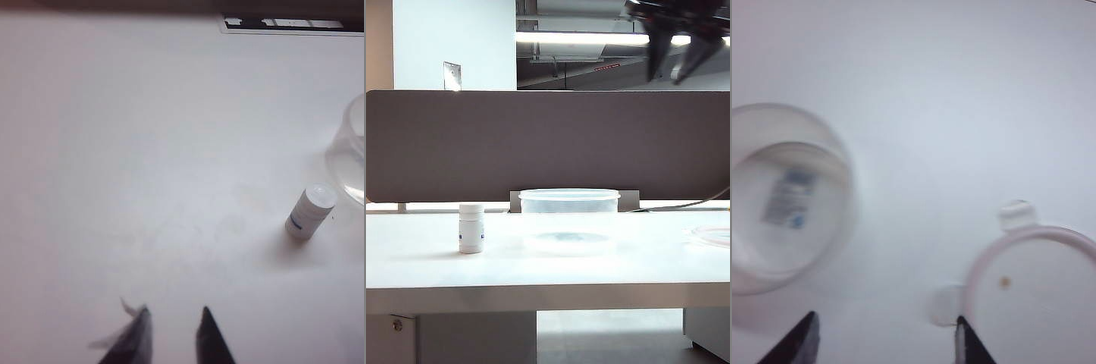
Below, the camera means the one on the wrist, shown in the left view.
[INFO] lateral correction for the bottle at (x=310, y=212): Right
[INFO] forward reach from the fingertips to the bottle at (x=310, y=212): 22 centimeters
